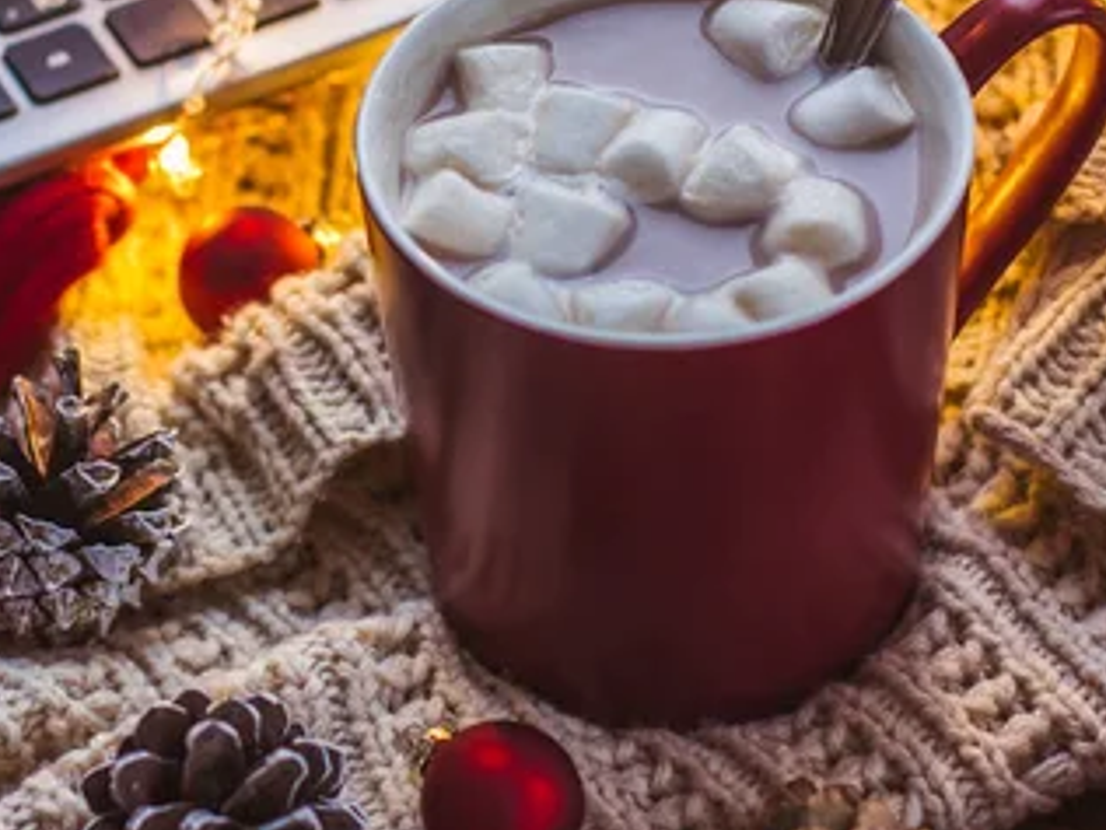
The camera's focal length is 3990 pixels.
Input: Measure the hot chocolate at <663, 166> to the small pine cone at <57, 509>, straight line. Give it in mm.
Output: Roughly 113 millimeters.
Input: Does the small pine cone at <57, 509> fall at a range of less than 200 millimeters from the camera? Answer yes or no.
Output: No.
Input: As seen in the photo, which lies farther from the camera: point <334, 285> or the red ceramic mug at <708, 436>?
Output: Point <334, 285>.
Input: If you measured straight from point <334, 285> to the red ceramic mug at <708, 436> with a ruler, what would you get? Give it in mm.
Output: Roughly 106 millimeters.
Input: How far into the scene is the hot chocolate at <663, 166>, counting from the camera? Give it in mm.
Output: Roughly 541 millimeters.
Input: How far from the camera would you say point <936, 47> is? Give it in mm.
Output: Roughly 545 millimeters.
